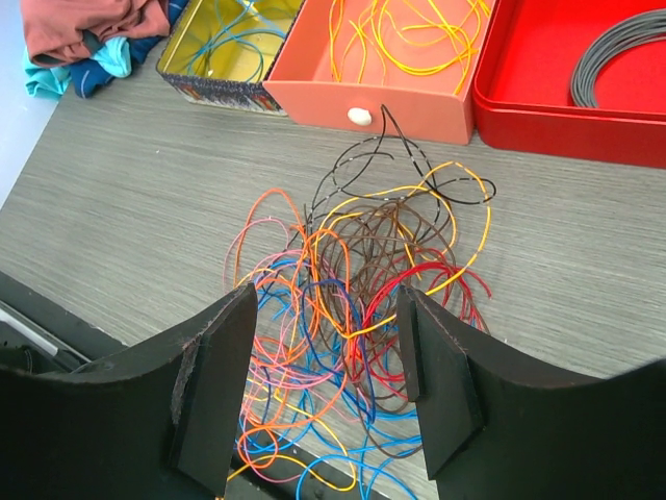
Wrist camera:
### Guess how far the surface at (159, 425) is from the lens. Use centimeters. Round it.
~7 centimeters

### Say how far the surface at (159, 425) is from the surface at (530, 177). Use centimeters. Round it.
~32 centimeters

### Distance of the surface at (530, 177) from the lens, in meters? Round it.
~0.32 meters

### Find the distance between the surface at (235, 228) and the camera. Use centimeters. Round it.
~42 centimeters

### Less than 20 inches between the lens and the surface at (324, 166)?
yes

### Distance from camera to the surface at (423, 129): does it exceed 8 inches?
yes

